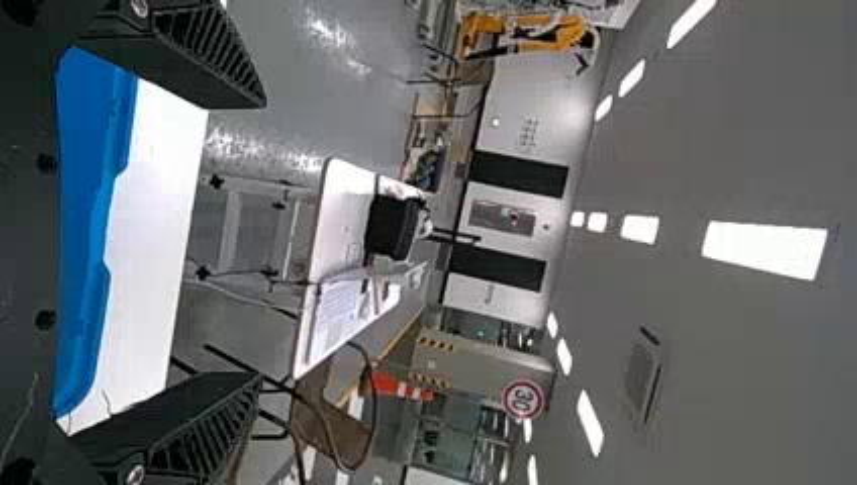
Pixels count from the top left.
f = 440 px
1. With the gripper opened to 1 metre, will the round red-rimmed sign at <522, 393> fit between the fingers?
Yes.
